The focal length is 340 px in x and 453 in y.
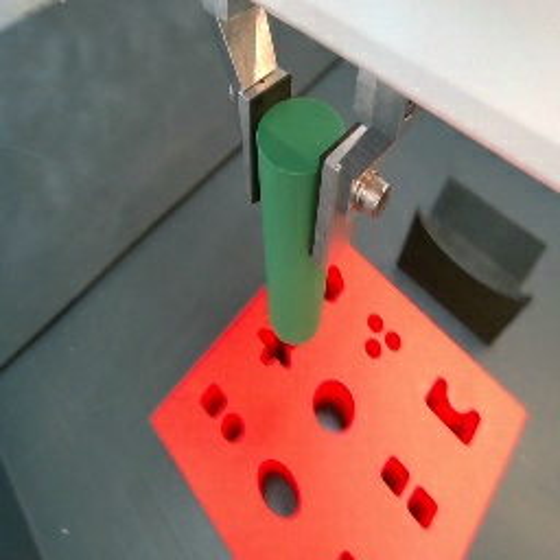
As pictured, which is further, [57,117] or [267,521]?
[57,117]

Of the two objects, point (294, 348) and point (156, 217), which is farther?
point (156, 217)

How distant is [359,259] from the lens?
35.2cm

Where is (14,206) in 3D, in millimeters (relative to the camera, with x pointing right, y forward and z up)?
(-272, 355, 60)

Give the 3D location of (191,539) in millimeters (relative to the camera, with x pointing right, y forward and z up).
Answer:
(-72, 299, -169)

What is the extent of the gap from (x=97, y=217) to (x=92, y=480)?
21.5 cm

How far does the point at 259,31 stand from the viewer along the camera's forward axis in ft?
0.416

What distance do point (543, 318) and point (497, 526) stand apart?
0.184 m

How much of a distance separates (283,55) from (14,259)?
1.339 ft

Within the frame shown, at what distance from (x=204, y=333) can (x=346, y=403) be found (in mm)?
163

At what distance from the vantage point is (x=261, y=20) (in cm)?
12.5

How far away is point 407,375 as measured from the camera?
0.991 ft

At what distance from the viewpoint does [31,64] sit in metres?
0.354

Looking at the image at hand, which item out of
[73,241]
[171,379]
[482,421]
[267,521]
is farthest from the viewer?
[73,241]

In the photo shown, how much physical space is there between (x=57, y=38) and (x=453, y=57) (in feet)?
1.417

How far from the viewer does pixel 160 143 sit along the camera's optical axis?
1.411 ft

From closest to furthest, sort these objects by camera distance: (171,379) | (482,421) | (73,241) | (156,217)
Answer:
1. (482,421)
2. (171,379)
3. (73,241)
4. (156,217)

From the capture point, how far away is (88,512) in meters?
0.308

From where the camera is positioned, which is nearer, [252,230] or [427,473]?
[427,473]

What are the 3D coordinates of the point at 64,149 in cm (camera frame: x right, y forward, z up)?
(-23.1, 37.6, 11.0)

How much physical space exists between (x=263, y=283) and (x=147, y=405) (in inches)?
6.27

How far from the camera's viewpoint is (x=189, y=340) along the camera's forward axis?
0.375 m

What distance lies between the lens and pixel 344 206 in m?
0.117
